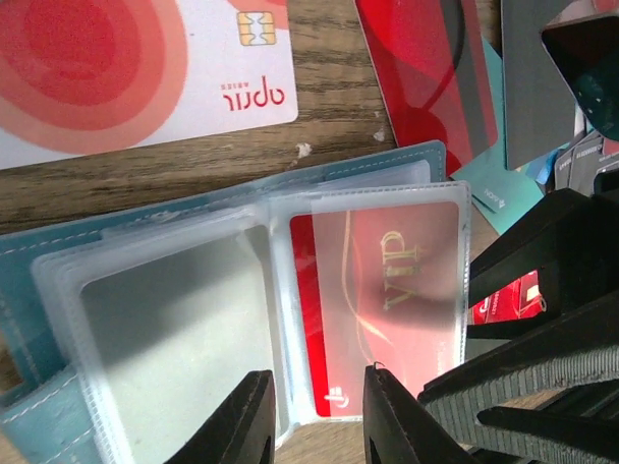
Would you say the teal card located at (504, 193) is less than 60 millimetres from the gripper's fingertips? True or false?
False
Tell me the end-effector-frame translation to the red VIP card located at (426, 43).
40 millimetres right, 79 millimetres up and 95 millimetres forward
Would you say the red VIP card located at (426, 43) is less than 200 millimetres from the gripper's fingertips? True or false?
True
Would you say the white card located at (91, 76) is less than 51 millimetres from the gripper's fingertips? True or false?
False
